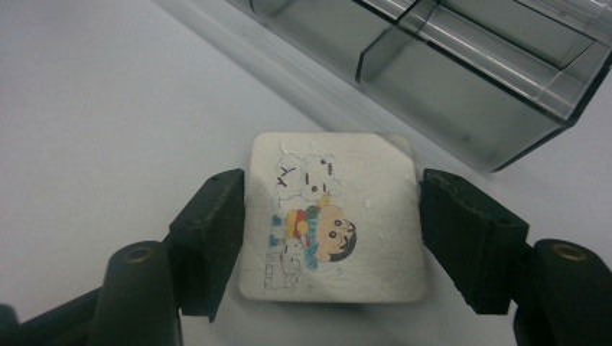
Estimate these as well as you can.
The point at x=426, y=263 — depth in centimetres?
9.4 centimeters
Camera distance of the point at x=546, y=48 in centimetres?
12.5 centimeters
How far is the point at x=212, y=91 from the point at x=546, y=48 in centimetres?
13.8 centimeters
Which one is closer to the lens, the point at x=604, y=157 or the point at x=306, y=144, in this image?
the point at x=306, y=144
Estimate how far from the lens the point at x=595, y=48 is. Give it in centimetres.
11.0 centimeters
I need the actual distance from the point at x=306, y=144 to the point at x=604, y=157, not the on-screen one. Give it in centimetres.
11.9 centimeters
